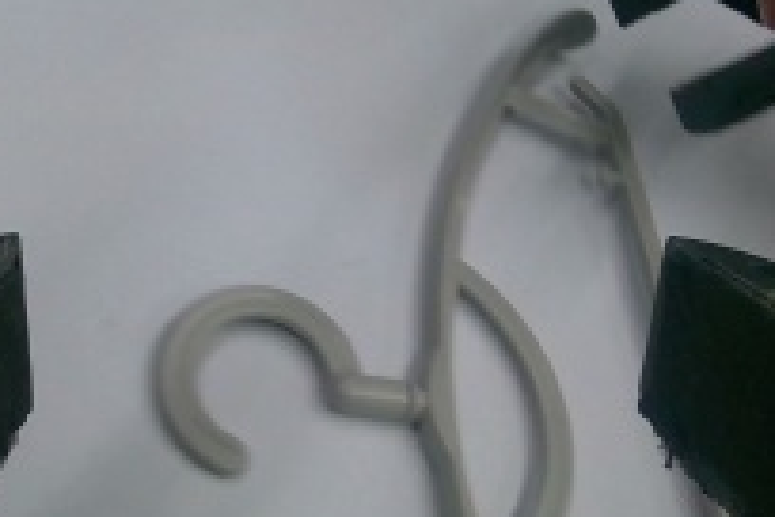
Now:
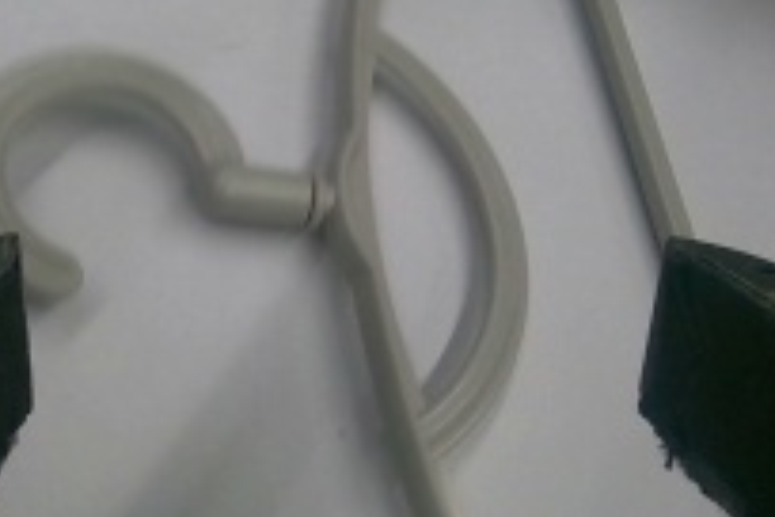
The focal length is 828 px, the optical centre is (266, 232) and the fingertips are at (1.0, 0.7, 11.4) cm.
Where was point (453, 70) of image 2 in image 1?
[519, 291]
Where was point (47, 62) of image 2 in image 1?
[218, 298]
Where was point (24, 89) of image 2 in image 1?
[204, 319]
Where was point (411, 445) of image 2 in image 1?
out of view
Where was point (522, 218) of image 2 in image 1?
[570, 415]
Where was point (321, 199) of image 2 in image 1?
[416, 401]
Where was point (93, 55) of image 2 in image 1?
[251, 292]
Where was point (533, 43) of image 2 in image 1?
[585, 267]
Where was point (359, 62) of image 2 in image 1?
[444, 287]
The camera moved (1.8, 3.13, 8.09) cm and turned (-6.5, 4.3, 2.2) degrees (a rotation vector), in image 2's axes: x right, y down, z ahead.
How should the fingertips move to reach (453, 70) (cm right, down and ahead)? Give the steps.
Match in image 1: (519, 291)
Lens distortion: small
Without the rotation = (519, 291) rotated by (6.5, -4.3, -2.2) degrees = (452, 188)
Disparity in y = 188 - 70 = 118 px
Pixels from centre = 188 - 232 = -44 px
Depth = (focal length * move down - pixels from centre * move ahead) / disparity = (828 * 3.13 - (-44) * 8.09) / 118 = (2591.64 - (-355.96)) / 118 = 2947.6 / 118 = 25.0 cm
Right of the camera = (x - centre x) * depth / focal length = (453 - 266) * 25.0 / 828 = 5.6 cm
Down from the camera = (y - centre y) * depth / focal length = (70 - 232) * 25.0 / 828 = -4.9 cm
Offset = (right, down, depth) - fingertips = (5.6, -4.9, 25.0) - (1.0, 0.7, 11.4) = (4.6, -5.6, 13.6) cm
Between the fingers? no
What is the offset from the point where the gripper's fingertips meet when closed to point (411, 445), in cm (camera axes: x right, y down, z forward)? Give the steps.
Match in image 1: out of view, so can't triangulate
Depth by eye: about 17.5 cm
Right of the camera = (x - centre x) * depth / focal length = (411 - 266) * 17.5 / 828 = 3.1 cm
Down from the camera = (y - centre y) * depth / focal length = (445 - 232) * 17.5 / 828 = 4.5 cm
Offset = (right, down, depth) - fingertips = (3.1, 4.5, 17.5) - (1.0, 0.7, 11.4) = (2.1, 3.8, 6.1) cm
Between the fingers? no
